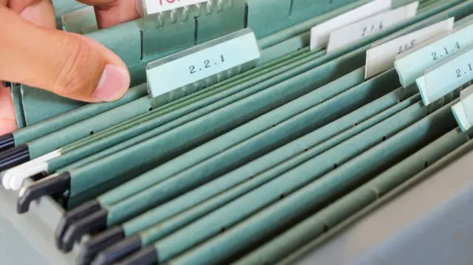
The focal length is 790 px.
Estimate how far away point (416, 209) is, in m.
0.245
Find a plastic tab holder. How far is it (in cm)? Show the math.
Position in the image: (201, 66)
Endpoints: (148, 88), (257, 43)
Size in the image = sqrt((257 - 148)^2 + (88 - 43)^2) = 118 px
Physical size: about 4.4 cm
Depth = focal length * physical size / size in the image = 790 * 4.4 / 118 = 29.5 cm
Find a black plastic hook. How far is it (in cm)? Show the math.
Position in the image: (42, 190)
Endpoints: (16, 204), (69, 176)
Size in the image = sqrt((69 - 16)^2 + (204 - 176)^2) = 60 px
Physical size: about 1.9 cm
Depth = focal length * physical size / size in the image = 790 * 1.9 / 60 = 25.0 cm
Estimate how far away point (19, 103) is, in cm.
28.0
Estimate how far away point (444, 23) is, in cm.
32.3
